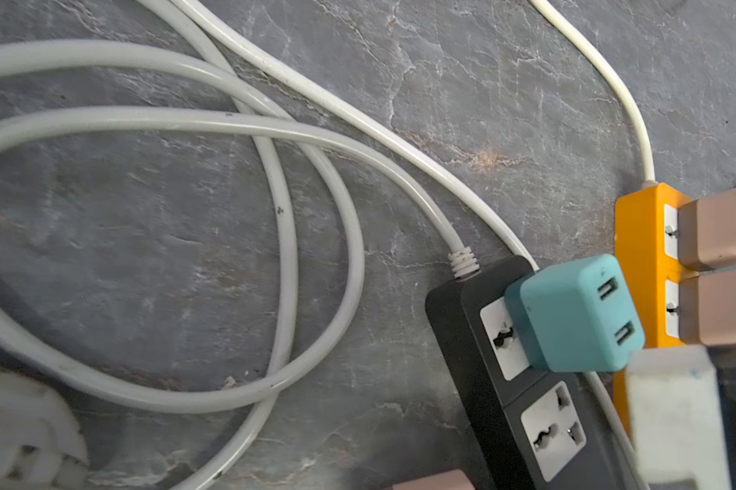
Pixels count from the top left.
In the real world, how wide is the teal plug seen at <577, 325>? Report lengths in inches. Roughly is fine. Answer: My estimate is 2 inches.
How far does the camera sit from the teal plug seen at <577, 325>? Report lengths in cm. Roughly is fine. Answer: Around 15 centimetres.
